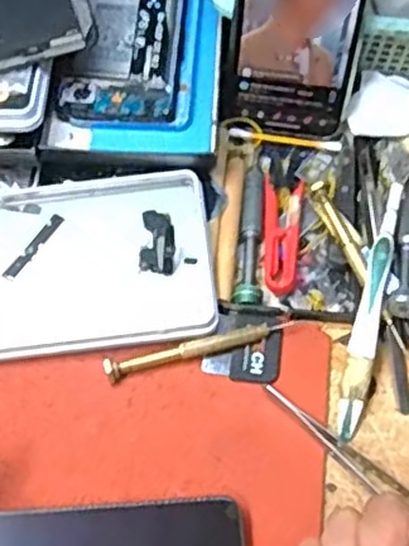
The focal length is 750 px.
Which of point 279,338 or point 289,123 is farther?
point 289,123

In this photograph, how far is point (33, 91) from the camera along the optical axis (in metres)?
0.415

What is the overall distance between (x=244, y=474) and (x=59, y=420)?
101 millimetres

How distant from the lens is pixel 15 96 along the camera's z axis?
415 millimetres

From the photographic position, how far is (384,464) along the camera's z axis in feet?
1.294

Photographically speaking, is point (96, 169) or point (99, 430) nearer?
point (99, 430)

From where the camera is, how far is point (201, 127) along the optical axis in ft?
1.462

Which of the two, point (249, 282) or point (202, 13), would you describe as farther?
point (202, 13)

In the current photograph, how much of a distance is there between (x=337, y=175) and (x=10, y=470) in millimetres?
256

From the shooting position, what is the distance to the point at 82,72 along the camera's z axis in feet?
1.488

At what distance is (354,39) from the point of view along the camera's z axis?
43.8cm

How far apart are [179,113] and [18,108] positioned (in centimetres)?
9.4

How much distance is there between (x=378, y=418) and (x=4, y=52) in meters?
0.287

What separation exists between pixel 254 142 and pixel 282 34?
0.070 meters

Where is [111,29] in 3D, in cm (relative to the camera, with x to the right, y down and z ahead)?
(-5.7, -15.0, 46.5)

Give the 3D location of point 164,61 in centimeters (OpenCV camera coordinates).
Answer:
(-2.4, -12.8, 45.5)

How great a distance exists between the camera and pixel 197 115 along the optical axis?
0.450m

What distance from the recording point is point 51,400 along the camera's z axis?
0.404m

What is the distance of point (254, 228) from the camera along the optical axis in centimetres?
44.9

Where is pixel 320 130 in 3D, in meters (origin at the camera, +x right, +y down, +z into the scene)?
(0.075, -0.092, 0.482)

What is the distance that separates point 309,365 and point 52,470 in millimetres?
149
